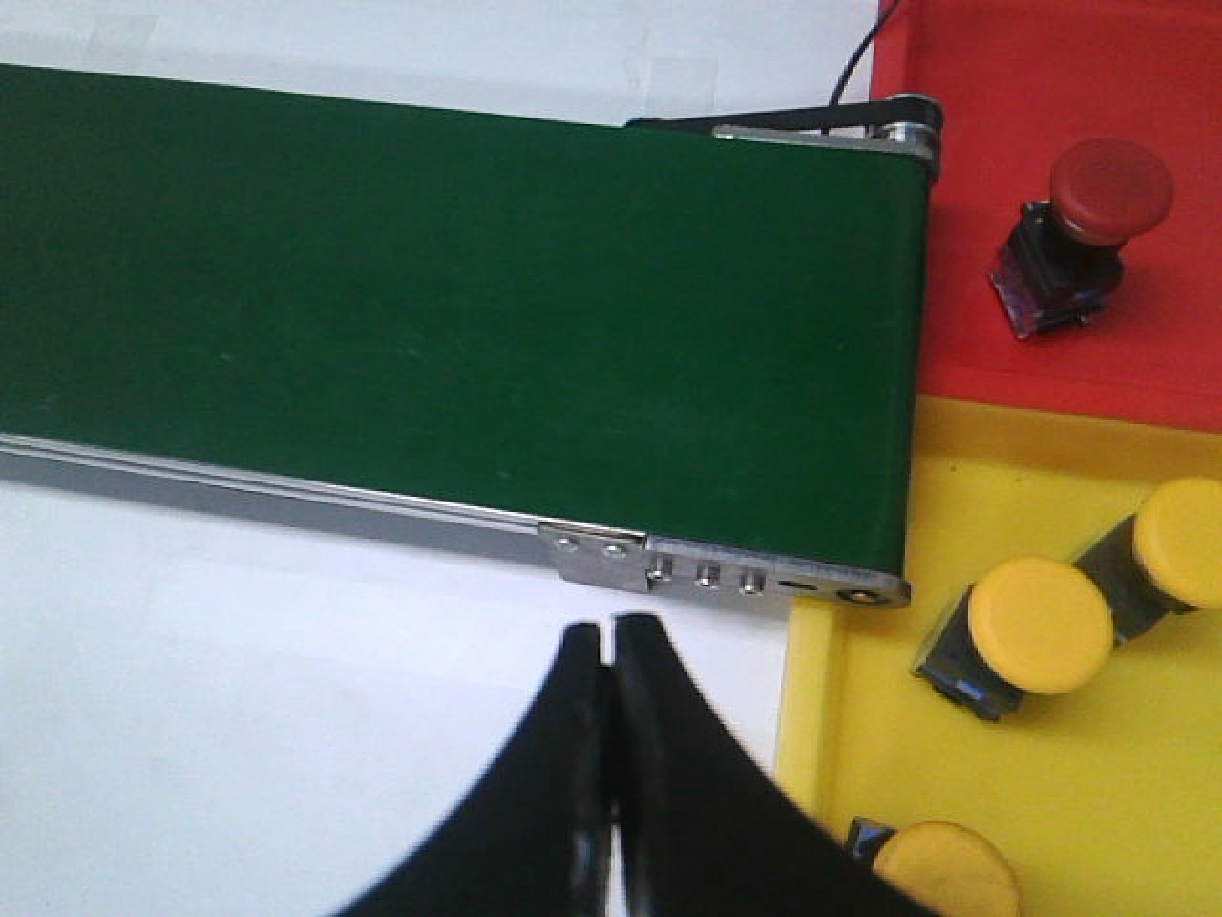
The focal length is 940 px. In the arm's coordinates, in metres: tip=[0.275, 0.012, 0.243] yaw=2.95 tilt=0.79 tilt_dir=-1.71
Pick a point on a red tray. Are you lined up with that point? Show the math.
Red tray: at (1028, 77)
Going straight down, the gripper lands at: (665, 810)
Gap right in the image ~ 0.176 m
Gap up in the image ~ 0.301 m
Image right, in the arm's axes = (cos(yaw), sin(yaw)) = (cos(2.95), sin(2.95)) = (-0.982, 0.190)
Image up, in the arm's axes = (-sin(yaw), cos(yaw)) = (-0.190, -0.982)
Move = gap right * image right + gap up * image up = 0.176 * (-0.982, 0.190) + 0.301 * (-0.190, -0.982) = (-0.230, -0.262) m
New position = tip + move = (0.275, 0.012) + (-0.230, -0.262) = (0.045, -0.250) m
Distance to move = sqrt((-0.230)**2 + (-0.262)**2) = 0.349 m
Lined up (within 0.02 m)? 0.349 >= 0.02, so no
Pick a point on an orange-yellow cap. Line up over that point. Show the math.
Orange-yellow cap: at (936, 860)
Going straight down, the gripper lands at: (665, 810)
Gap right in the image ~ 0.071 m
Gap up in the image ~ -0.017 m
Image right, in the arm's axes = (cos(yaw), sin(yaw)) = (cos(2.95), sin(2.95)) = (-0.982, 0.190)
Image up, in the arm's axes = (-sin(yaw), cos(yaw)) = (-0.190, -0.982)
Move = gap right * image right + gap up * image up = 0.071 * (-0.982, 0.190) + (-0.017) * (-0.190, -0.982) = (-0.066, 0.030) m
New position = tip + move = (0.275, 0.012) + (-0.066, 0.030) = (0.209, 0.042) m
Distance to move = sqrt((-0.066)**2 + 0.030**2) = 0.072 m
Lined up before moving (within 0.02 m)? 0.072 >= 0.02, so no
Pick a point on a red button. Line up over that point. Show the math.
Red button: at (1110, 182)
Going straight down, the gripper lands at: (665, 810)
Gap right in the image ~ 0.157 m
Gap up in the image ~ 0.185 m
Image right, in the arm's axes = (cos(yaw), sin(yaw)) = (cos(2.95), sin(2.95)) = (-0.982, 0.190)
Image up, in the arm's axes = (-sin(yaw), cos(yaw)) = (-0.190, -0.982)
Move = gap right * image right + gap up * image up = 0.157 * (-0.982, 0.190) + 0.185 * (-0.190, -0.982) = (-0.189, -0.152) m
New position = tip + move = (0.275, 0.012) + (-0.189, -0.152) = (0.086, -0.140) m
Distance to move = sqrt((-0.189)**2 + (-0.152)**2) = 0.243 m
Lined up before moving (within 0.02 m)? 0.243 >= 0.02, so no
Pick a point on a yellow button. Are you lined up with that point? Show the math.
Yellow button: at (1037, 612)
Going straight down, the gripper lands at: (665, 810)
Gap right in the image ~ 0.107 m
Gap up in the image ~ 0.045 m
Image right, in the arm's axes = (cos(yaw), sin(yaw)) = (cos(2.95), sin(2.95)) = (-0.982, 0.190)
Image up, in the arm's axes = (-sin(yaw), cos(yaw)) = (-0.190, -0.982)
Move = gap right * image right + gap up * image up = 0.107 * (-0.982, 0.190) + 0.045 * (-0.190, -0.982) = (-0.114, -0.024) m
New position = tip + move = (0.275, 0.012) + (-0.114, -0.024) = (0.161, -0.012) m
Distance to move = sqrt((-0.114)**2 + (-0.024)**2) = 0.116 m
Lined up (within 0.02 m)? 0.116 >= 0.02, so no
